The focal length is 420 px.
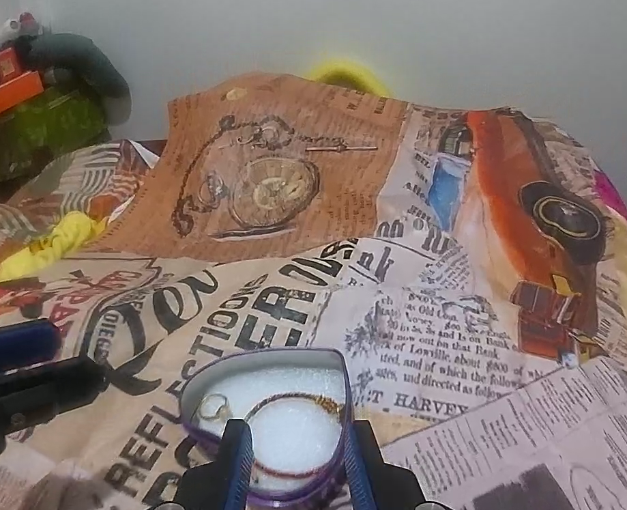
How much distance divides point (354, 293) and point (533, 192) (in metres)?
0.420

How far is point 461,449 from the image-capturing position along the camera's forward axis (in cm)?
21.7

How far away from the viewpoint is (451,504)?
0.188m

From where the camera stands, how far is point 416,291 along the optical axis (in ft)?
1.065

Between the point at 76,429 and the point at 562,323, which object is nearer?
the point at 76,429

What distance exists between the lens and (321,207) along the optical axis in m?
0.531

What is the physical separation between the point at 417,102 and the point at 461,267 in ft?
3.573

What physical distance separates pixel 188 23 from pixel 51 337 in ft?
5.047

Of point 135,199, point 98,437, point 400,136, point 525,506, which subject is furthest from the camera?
point 400,136

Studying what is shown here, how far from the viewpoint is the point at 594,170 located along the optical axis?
0.599 m

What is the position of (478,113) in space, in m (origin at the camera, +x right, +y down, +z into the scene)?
(0.308, -0.276, 0.725)

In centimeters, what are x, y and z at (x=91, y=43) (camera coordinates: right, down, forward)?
(-83.4, -87.5, 134.4)

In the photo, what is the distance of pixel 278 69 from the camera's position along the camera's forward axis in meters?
1.396

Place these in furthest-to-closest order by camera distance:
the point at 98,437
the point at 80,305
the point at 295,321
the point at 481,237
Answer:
the point at 481,237
the point at 80,305
the point at 295,321
the point at 98,437

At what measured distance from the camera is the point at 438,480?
0.200 m

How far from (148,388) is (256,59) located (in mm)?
1387

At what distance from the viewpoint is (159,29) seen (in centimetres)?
137.6

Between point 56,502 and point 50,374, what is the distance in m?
0.128

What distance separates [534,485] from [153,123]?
1808 millimetres

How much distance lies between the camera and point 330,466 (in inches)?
7.53

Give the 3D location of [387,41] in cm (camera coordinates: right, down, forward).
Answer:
(24.4, -70.6, 124.0)

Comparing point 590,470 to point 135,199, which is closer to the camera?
point 590,470
